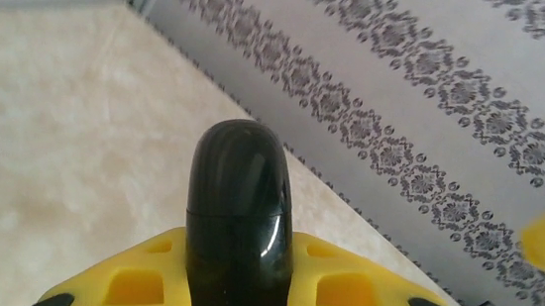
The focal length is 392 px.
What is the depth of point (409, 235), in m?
0.596
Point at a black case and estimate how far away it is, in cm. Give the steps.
Position in the image: (236, 178)
Endpoints: (186, 232), (291, 232)
Apparent span = 291 − 186 = 105 px
Actual span ≈ 1.9 cm
Depth = focal length × actual span / apparent span = 392 × 1.9 / 105 = 7.1 cm
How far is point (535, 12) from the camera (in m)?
0.458
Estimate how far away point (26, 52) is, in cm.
39.6
